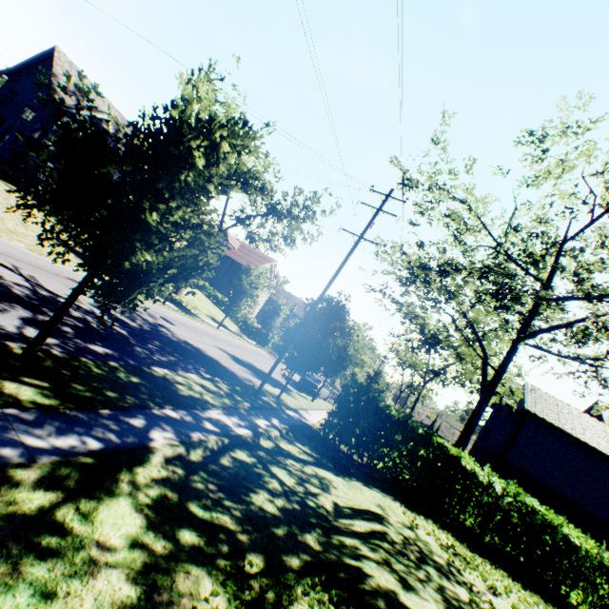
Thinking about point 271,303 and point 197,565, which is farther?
point 271,303

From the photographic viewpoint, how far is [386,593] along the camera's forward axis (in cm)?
522

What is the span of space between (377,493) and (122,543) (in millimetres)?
9282

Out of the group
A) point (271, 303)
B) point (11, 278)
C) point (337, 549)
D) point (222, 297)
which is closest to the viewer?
point (337, 549)

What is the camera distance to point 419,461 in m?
12.8

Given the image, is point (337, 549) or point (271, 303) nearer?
point (337, 549)

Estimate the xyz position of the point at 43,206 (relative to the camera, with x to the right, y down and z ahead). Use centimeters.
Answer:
(-392, -148, 457)

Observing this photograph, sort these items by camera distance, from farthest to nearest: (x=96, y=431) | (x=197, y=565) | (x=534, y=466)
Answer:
(x=534, y=466) → (x=96, y=431) → (x=197, y=565)

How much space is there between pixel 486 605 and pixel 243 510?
616 centimetres

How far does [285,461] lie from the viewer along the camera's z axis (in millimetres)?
9195

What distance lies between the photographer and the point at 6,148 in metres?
24.5

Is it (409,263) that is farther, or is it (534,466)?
(534,466)

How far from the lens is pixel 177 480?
545cm

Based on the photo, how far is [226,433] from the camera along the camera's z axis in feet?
27.2

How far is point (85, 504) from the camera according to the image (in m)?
3.91

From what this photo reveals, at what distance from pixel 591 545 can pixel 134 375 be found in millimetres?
16522

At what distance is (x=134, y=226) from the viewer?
20.0 feet

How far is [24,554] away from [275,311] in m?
32.6

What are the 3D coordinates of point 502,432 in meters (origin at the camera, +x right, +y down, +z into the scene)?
(13.56, 8.75, 20.81)

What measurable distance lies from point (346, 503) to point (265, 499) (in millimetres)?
3387

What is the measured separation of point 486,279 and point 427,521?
10521 millimetres

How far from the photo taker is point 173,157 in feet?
17.6

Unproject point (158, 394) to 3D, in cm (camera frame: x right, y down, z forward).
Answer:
(-378, 233, 789)
